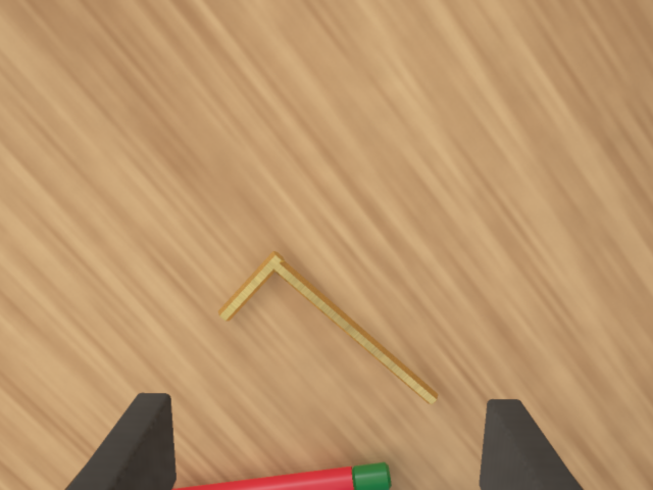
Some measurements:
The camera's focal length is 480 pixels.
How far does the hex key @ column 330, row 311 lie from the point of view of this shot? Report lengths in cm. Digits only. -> 14
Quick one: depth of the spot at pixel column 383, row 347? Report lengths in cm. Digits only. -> 14
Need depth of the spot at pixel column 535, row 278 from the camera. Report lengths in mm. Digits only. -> 140
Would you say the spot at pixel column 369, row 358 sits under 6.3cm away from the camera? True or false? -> False
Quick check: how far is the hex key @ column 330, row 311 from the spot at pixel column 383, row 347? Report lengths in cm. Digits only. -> 2
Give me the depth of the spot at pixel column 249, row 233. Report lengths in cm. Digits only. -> 14
